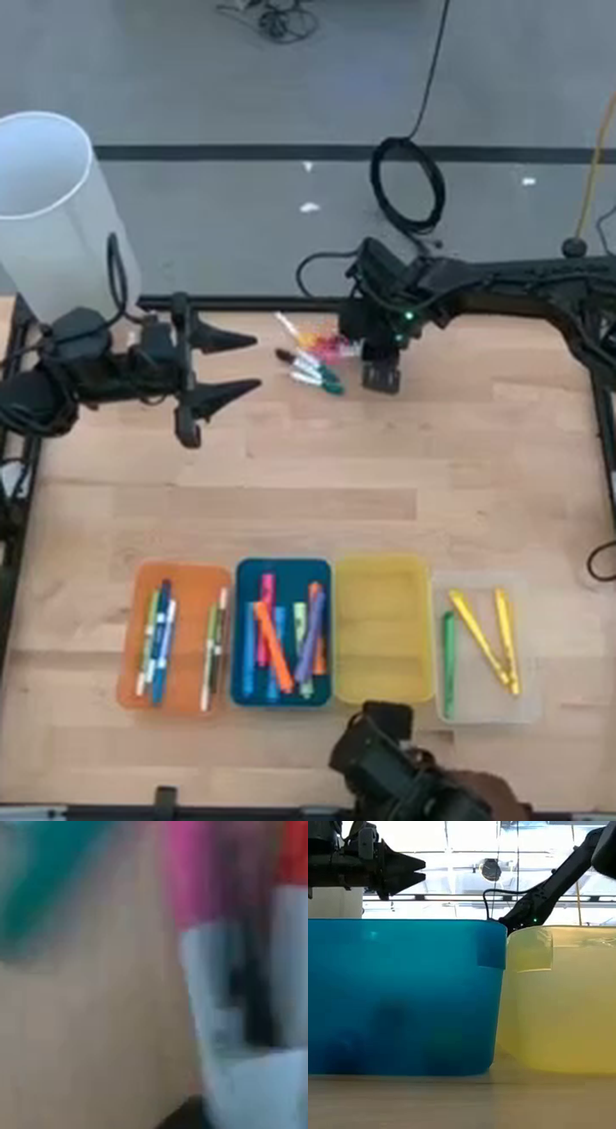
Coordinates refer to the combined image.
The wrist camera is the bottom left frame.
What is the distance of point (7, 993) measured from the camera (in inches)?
4.07

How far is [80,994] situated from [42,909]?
1.7cm

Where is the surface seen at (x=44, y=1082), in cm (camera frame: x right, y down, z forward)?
(-2.0, 2.0, 10.1)

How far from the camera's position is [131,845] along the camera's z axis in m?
0.103

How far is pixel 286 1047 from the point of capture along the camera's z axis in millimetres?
89

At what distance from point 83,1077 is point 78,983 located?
0.018m

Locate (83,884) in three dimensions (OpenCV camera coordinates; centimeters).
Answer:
(-1.3, -1.7, 10.3)

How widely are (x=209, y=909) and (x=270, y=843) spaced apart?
0.65 inches

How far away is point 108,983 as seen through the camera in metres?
0.103

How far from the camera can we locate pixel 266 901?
3.76 inches

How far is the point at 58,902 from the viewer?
0.341 feet

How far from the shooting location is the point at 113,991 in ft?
0.339

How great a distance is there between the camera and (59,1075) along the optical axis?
0.102 meters
